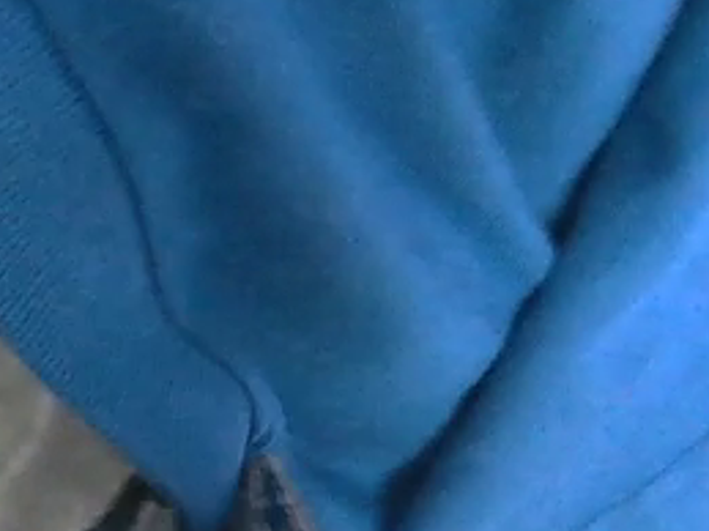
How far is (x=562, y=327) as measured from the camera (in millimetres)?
162

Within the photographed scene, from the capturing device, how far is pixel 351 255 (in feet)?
0.455

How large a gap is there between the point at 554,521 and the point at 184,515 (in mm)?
78

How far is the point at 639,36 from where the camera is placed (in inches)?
6.04

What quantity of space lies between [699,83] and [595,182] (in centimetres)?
1.9

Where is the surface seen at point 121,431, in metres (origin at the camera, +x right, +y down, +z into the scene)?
(-0.029, 0.021, 0.132)

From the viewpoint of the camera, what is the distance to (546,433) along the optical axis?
166 millimetres

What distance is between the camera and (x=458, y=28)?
0.459 feet

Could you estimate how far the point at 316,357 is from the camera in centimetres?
14.5

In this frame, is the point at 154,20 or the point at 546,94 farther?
the point at 546,94

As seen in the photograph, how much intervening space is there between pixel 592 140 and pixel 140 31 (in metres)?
0.072

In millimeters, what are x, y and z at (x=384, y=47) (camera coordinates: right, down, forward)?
(3, -26, 134)

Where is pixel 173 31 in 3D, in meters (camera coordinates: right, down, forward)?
(-0.020, -0.025, 0.118)

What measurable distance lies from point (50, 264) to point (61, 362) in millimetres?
13

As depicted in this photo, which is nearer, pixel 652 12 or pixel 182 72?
pixel 182 72

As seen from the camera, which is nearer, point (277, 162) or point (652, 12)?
point (277, 162)

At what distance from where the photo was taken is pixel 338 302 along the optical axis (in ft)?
0.463

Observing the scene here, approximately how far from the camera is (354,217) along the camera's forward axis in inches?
5.38

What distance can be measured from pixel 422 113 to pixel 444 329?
3.1 cm

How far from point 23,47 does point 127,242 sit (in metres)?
0.027

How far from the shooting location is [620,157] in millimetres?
161
